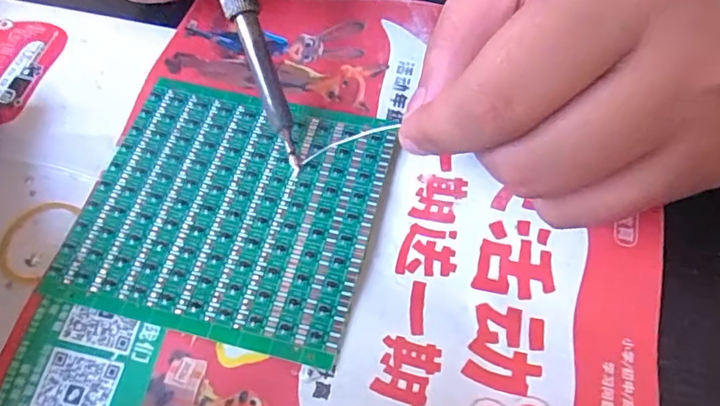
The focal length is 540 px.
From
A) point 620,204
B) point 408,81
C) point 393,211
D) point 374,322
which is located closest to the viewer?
point 620,204

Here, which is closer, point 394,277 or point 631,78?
point 631,78

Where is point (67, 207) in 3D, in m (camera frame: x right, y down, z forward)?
(-0.109, 0.002, 0.200)

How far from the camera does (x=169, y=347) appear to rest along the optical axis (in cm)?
16.8

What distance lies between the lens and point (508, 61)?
12.4cm

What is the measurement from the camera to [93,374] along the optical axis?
0.166 meters

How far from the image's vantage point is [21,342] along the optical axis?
170 millimetres

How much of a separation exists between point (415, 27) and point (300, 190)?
0.090 meters

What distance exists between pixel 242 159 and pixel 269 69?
3.4 cm

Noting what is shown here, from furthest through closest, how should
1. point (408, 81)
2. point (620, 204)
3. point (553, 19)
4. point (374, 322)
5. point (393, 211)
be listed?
point (408, 81)
point (393, 211)
point (374, 322)
point (620, 204)
point (553, 19)

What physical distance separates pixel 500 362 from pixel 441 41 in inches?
3.92

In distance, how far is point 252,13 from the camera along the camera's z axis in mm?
190

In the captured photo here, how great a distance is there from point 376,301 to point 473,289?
32mm

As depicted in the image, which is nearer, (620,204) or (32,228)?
(620,204)

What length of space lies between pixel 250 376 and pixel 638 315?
12.2cm

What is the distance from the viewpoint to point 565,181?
0.456 ft

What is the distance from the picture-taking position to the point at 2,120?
0.220m

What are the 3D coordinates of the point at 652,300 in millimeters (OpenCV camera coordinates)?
(92, 31, 171)

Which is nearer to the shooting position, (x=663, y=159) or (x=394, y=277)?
(x=663, y=159)

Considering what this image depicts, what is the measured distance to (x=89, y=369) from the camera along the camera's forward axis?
166 mm

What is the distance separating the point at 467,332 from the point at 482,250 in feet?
0.093

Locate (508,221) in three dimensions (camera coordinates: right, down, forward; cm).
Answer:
(5.0, 0.6, 18.3)

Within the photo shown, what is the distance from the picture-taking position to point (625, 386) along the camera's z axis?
0.162m
